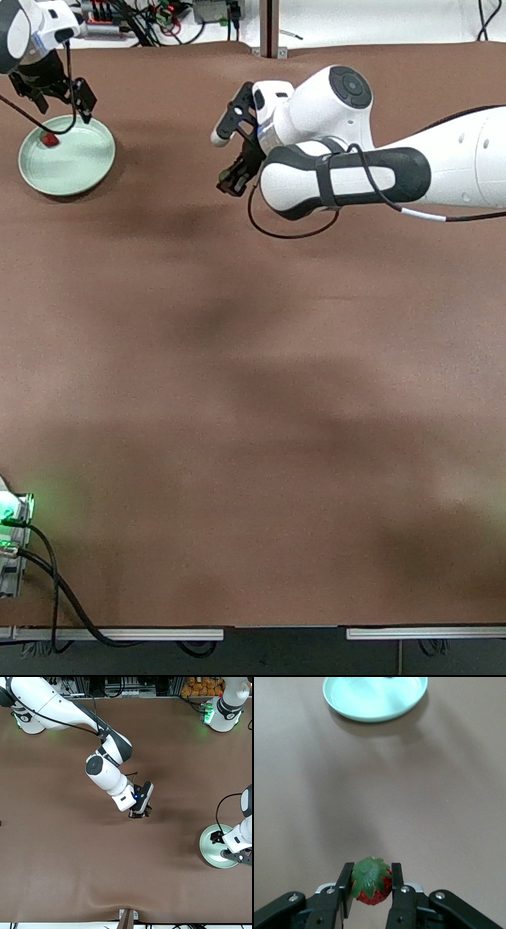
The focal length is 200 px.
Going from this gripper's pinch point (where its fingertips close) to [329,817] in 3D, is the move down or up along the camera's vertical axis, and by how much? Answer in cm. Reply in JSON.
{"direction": "up", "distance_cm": 4.0}

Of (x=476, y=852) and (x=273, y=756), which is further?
(x=273, y=756)

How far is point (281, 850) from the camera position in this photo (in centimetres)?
27.6

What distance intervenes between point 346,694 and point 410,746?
17.8cm

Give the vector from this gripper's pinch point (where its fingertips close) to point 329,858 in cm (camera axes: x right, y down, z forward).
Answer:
(-6.1, 1.2, 10.3)

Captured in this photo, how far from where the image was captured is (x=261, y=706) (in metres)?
0.412

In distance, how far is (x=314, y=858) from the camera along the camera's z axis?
269 mm

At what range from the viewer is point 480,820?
27.1 centimetres

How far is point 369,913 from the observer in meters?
0.235

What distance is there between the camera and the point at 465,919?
3.57 inches

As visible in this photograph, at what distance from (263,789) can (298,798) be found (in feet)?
0.209

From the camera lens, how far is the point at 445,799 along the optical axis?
28.9 cm

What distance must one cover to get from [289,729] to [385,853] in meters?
0.289

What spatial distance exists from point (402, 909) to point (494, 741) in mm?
328

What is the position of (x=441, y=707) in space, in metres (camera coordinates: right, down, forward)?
(0.114, -0.176, 0.370)

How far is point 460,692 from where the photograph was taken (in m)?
0.384

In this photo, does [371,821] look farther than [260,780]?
No

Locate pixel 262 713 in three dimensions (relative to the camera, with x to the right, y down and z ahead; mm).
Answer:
(-229, -175, 402)

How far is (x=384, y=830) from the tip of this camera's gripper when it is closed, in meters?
0.116

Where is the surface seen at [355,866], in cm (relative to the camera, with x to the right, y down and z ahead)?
(-1.7, 4.5, 14.6)

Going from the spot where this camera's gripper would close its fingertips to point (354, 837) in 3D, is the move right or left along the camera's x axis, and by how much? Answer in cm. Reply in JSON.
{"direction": "left", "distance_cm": 2.9}

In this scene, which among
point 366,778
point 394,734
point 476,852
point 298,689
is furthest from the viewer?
point 298,689

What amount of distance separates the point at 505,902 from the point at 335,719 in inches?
15.07

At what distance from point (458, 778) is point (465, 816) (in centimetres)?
6.1

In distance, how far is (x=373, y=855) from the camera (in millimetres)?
264

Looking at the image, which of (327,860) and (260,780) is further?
(260,780)

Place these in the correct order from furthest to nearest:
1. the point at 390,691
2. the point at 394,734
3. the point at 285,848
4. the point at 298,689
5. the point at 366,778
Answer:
the point at 298,689 → the point at 390,691 → the point at 394,734 → the point at 366,778 → the point at 285,848
